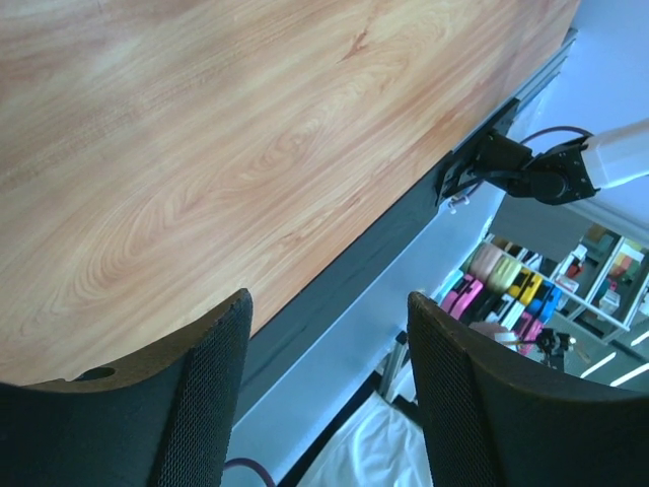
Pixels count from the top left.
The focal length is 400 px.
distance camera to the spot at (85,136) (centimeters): 14.7
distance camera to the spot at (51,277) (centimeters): 16.8
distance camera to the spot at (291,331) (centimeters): 39.9
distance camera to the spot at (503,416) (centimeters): 6.5
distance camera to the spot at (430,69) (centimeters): 32.9
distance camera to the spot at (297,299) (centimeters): 37.3
